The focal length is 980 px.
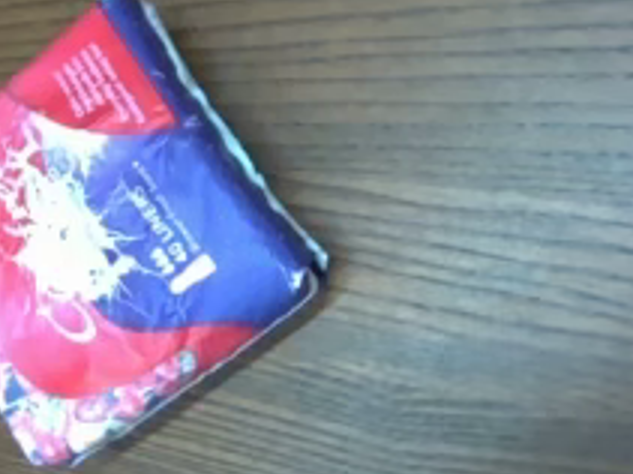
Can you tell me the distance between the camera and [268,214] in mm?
334

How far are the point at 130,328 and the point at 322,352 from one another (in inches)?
3.05

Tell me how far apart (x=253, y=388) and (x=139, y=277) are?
0.238 ft

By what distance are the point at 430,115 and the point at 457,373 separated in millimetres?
93

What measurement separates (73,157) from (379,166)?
0.374ft

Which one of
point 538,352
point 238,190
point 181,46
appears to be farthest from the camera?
point 181,46

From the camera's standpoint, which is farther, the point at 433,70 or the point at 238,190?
the point at 433,70

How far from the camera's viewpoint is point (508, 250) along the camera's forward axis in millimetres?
360

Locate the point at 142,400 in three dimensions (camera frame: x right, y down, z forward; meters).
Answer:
(-0.061, 0.057, 0.338)

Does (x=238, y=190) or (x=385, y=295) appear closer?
(x=238, y=190)

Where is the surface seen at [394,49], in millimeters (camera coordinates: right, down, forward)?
(28, -71, 374)

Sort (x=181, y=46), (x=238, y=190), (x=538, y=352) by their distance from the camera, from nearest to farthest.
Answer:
1. (x=238, y=190)
2. (x=538, y=352)
3. (x=181, y=46)

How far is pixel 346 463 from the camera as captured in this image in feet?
1.202

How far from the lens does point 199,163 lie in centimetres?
33.0

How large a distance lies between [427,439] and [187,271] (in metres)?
0.106

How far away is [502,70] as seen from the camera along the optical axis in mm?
365

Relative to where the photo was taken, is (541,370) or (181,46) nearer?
(541,370)

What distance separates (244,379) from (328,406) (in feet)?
0.110

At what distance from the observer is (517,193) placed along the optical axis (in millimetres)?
361

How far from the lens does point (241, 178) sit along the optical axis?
0.342 metres

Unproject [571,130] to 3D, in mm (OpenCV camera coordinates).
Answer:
(87, -38, 358)

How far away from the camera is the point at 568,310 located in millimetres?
354

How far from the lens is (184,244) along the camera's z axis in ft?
1.075
